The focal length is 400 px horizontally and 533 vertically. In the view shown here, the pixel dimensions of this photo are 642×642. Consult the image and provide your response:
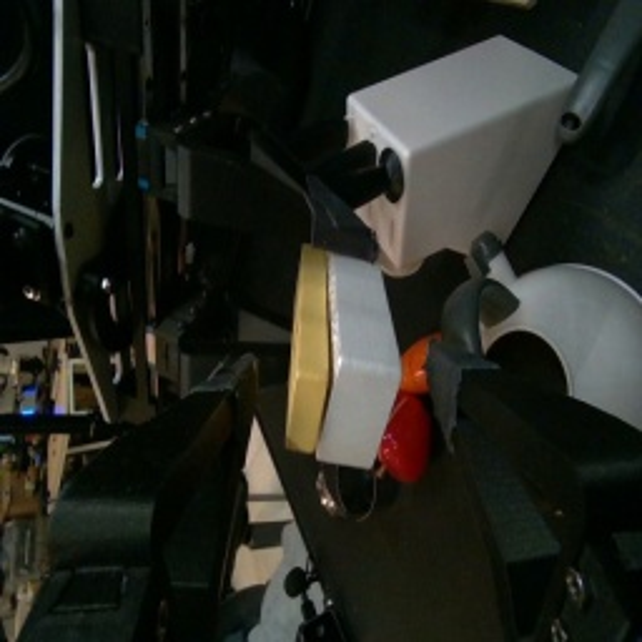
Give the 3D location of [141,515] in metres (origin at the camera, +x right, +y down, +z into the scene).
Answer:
(-0.033, 0.027, 0.071)

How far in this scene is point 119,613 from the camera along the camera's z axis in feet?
0.218

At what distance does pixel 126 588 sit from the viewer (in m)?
0.069

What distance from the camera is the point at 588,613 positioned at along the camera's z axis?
0.072 metres

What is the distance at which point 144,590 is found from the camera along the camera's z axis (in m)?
0.069

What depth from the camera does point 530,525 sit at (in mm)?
106

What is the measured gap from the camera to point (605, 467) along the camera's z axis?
0.073 m

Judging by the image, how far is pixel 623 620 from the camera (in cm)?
6.4

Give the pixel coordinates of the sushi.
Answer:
[339, 352]

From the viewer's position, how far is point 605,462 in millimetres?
74
